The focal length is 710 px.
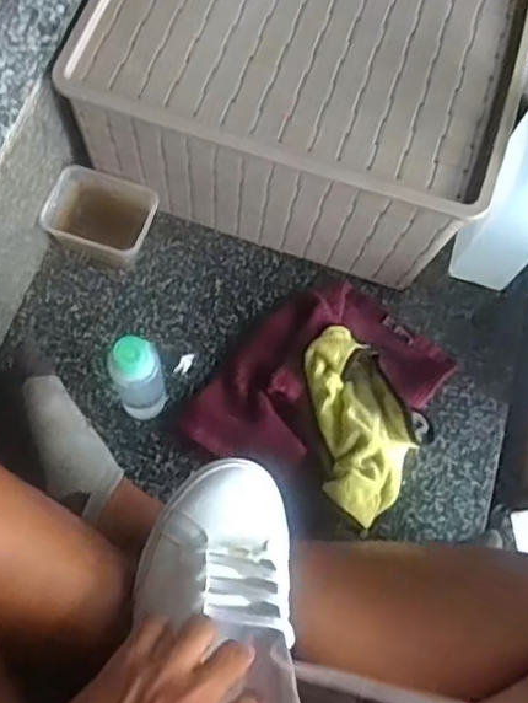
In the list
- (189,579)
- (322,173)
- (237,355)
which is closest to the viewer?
(189,579)

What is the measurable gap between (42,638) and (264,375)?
0.32 m

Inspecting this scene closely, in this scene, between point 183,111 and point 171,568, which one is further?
point 183,111

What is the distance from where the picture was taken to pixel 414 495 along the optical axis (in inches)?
27.23

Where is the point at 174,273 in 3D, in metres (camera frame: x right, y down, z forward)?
(-0.095, -0.083, 0.743)

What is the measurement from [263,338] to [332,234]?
12.0 cm

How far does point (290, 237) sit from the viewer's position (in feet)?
2.37

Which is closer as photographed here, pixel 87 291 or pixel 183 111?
pixel 183 111

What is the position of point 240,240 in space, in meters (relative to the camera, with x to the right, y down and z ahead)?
(-0.026, -0.121, 0.765)

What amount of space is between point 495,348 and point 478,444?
0.11 m

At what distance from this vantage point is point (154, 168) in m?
0.68

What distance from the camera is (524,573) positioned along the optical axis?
1.670 ft

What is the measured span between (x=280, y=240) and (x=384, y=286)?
123mm

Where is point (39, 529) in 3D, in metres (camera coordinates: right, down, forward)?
(-0.152, 0.120, 0.473)

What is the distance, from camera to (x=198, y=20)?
644 mm

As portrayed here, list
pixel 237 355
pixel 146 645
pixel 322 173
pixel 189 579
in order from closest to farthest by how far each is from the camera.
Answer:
pixel 146 645 < pixel 189 579 < pixel 322 173 < pixel 237 355

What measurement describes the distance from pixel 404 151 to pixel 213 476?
31.7 centimetres

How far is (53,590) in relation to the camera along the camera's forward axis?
461mm

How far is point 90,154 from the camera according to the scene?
69.3 cm

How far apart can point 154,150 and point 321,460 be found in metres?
0.33

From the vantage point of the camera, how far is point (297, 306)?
2.326 feet

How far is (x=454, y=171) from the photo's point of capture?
61.0 cm

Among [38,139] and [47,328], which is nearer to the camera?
[38,139]
